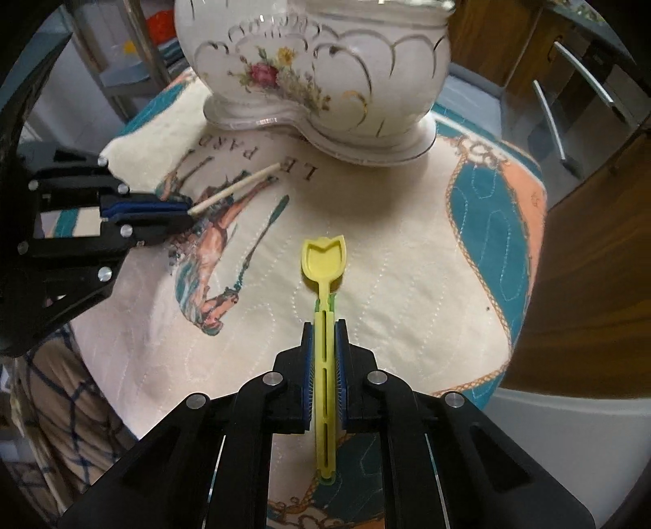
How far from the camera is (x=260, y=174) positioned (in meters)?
0.159

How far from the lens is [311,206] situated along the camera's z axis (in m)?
0.151

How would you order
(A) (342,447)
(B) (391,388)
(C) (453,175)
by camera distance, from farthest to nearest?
1. (C) (453,175)
2. (A) (342,447)
3. (B) (391,388)

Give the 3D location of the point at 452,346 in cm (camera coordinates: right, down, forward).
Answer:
(7.1, 4.3, 12.3)

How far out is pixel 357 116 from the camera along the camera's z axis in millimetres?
110

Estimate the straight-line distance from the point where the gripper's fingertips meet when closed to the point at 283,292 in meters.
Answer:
0.034

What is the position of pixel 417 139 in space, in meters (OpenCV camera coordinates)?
(0.058, -0.082, 0.137)

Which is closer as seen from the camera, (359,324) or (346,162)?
(359,324)

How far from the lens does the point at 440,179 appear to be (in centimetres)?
15.7

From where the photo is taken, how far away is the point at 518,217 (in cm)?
14.6

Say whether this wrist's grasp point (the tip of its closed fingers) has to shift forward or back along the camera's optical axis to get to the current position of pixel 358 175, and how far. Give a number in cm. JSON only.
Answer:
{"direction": "forward", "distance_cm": 2.8}

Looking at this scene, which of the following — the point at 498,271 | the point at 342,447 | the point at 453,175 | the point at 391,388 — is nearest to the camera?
the point at 391,388

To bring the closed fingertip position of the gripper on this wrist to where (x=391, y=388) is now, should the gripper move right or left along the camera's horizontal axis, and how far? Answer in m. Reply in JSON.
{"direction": "right", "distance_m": 0.020}

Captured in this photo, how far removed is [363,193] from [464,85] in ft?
4.785

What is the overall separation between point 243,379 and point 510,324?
0.537 ft

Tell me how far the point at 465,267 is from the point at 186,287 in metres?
0.170

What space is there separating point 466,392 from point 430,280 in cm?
7.1

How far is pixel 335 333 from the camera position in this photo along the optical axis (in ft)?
0.390

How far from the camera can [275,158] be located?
16.3cm

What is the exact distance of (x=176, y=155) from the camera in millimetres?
168

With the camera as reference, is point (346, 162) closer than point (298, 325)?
No

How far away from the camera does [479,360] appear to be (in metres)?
0.120

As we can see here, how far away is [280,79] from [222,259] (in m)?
0.110

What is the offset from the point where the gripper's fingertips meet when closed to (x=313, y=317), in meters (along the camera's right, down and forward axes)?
(-0.008, -0.011, 0.001)

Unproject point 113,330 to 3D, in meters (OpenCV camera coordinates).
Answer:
(-0.149, 0.043, 0.125)

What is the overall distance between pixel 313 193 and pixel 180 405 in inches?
5.35

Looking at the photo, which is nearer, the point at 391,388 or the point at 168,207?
the point at 391,388
